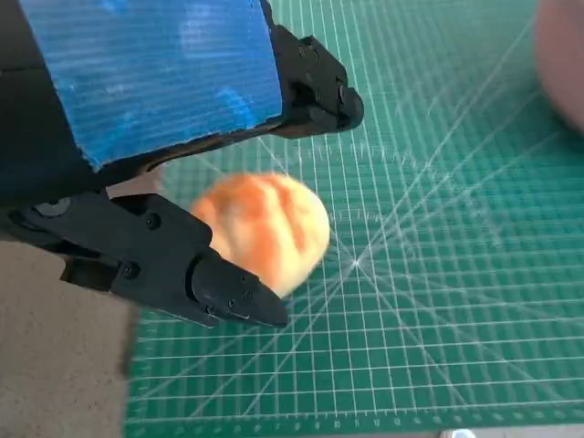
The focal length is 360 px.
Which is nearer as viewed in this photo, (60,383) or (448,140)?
(60,383)

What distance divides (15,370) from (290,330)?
14.6cm

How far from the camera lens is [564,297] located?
197 mm

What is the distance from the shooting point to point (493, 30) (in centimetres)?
31.0

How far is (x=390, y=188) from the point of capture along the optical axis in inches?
9.24

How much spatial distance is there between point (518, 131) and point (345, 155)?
0.128 m

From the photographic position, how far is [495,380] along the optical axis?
0.583 feet

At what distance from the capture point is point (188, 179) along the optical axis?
242mm

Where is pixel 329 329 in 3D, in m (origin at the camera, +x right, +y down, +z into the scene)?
(0.021, 0.058, 0.192)

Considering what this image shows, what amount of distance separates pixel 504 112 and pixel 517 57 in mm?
69

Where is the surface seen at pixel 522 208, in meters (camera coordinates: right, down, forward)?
(0.147, -0.008, 0.225)

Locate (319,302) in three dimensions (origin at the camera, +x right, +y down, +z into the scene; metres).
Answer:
(0.016, 0.045, 0.200)

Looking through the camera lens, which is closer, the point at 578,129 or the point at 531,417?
the point at 531,417

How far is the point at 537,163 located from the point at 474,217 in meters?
0.067

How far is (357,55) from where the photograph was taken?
29.9 centimetres

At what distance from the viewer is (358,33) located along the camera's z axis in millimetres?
312

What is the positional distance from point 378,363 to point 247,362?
0.220ft

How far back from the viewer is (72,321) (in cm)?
19.9

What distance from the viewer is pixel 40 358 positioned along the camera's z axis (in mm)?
189

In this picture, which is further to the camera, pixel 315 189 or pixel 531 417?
pixel 315 189

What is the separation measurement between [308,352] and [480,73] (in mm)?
255
